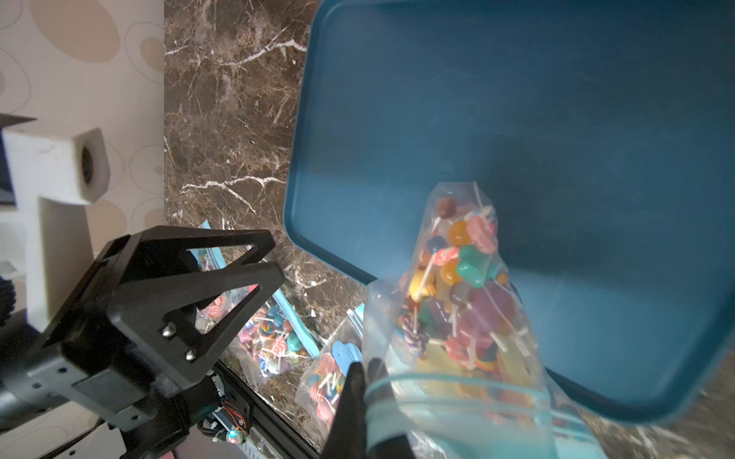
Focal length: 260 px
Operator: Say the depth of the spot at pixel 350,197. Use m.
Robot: 0.288 metres
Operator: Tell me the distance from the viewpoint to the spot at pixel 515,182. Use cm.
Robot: 20.4 centimetres
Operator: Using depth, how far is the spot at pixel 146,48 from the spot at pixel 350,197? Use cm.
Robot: 55.8 centimetres
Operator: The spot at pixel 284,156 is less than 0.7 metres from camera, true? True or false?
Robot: true
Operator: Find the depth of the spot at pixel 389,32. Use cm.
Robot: 24.7 centimetres
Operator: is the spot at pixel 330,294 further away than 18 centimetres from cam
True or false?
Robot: true
